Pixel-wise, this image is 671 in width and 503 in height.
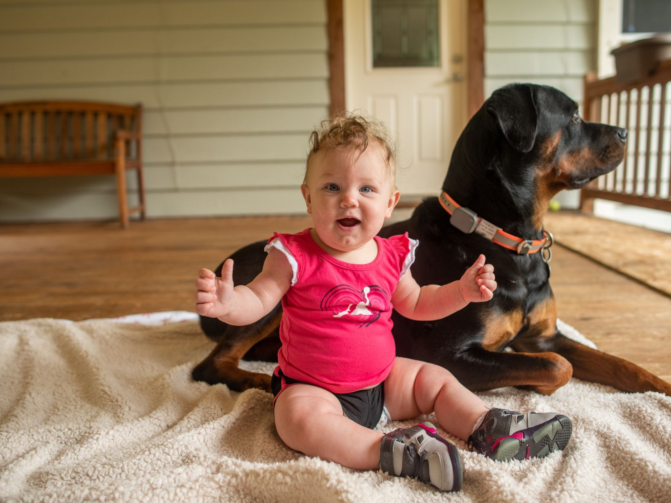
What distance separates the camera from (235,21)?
542cm

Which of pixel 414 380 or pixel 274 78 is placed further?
pixel 274 78

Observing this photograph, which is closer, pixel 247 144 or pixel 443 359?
pixel 443 359

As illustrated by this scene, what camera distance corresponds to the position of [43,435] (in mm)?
1237

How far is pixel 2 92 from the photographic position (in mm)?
5588

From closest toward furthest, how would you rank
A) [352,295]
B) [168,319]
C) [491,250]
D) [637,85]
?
1. [352,295]
2. [491,250]
3. [168,319]
4. [637,85]

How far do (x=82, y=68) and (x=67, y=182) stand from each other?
3.82 feet

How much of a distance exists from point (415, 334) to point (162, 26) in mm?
5133

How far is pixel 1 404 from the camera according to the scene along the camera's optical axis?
1.44 meters

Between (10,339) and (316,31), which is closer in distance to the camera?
(10,339)

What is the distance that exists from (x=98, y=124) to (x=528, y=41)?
14.4ft

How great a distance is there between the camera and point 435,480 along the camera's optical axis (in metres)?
0.97

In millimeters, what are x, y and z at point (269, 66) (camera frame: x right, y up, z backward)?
(-668, 1881, -5487)

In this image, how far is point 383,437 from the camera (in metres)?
1.03

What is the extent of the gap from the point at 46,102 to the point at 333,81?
288 centimetres

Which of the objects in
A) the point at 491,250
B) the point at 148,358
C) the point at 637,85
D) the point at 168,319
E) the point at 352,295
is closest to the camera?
the point at 352,295

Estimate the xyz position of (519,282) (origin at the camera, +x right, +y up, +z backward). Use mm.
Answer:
(482, -81, -1397)

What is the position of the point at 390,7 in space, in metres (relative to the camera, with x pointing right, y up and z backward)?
(0.57, 2.49, -5.48)

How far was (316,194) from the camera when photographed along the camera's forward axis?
1.12 metres

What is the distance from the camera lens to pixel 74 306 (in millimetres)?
2547

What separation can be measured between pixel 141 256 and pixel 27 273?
2.23 feet

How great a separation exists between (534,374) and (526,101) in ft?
2.30

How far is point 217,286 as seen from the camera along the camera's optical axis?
99 centimetres
